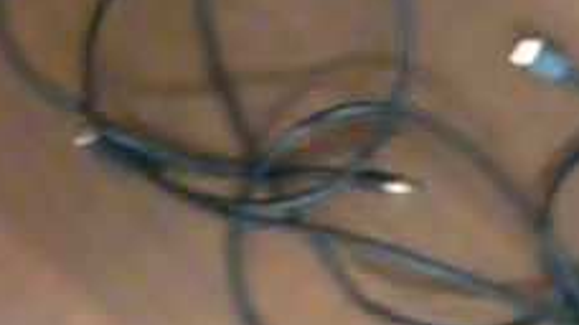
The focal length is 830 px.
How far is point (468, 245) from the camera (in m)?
0.42
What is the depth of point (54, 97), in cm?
42.8
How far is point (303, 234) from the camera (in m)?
0.42
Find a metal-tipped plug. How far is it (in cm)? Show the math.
Position in the image: (534, 54)
Endpoints: (515, 44), (570, 71)
Apparent span = sqrt((570 - 515)^2 + (71 - 44)^2) = 61 px
True span ≈ 3.3 cm
Distance = focal length * true span / apparent span = 830 * 3.3 / 61 = 44.9 cm
